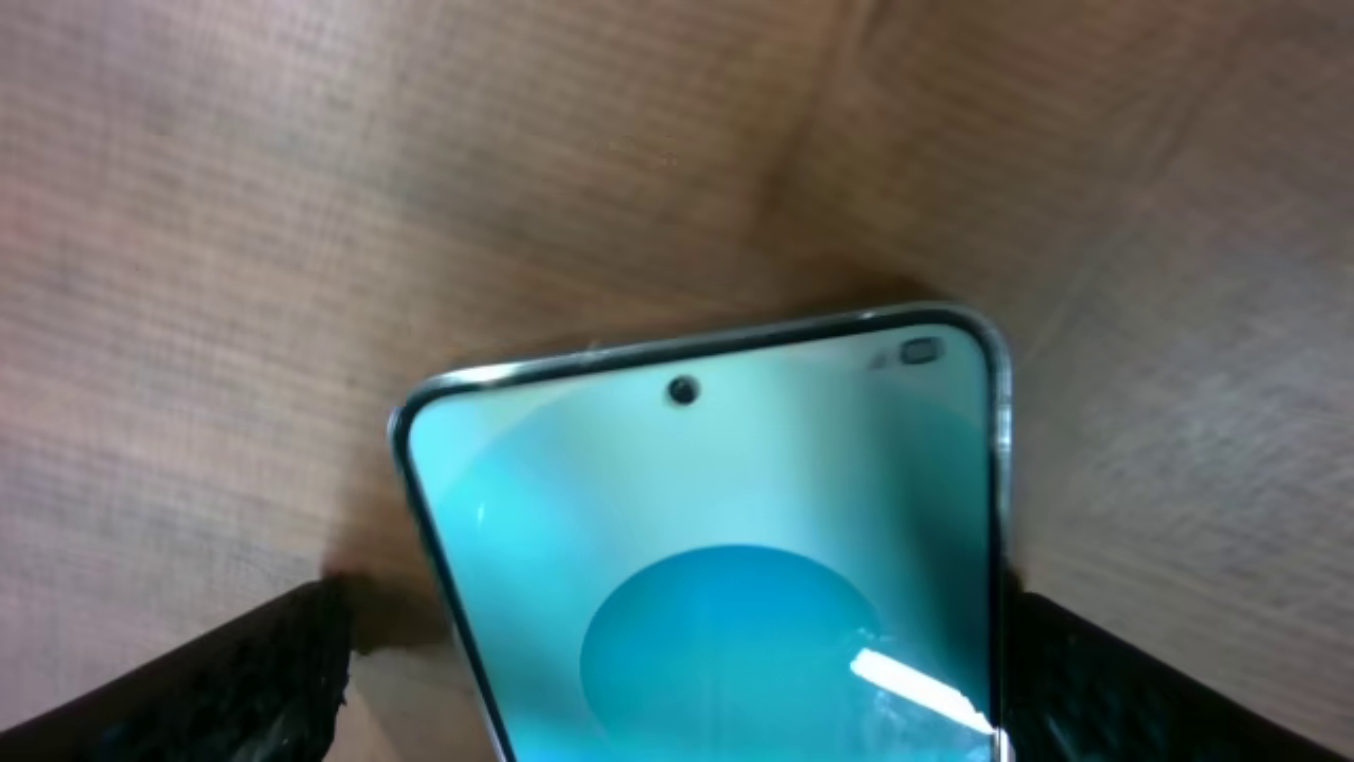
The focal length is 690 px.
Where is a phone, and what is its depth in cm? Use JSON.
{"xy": [707, 504], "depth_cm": 8.6}
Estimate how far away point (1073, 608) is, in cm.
9.6
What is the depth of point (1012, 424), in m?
0.086
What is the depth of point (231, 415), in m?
0.087
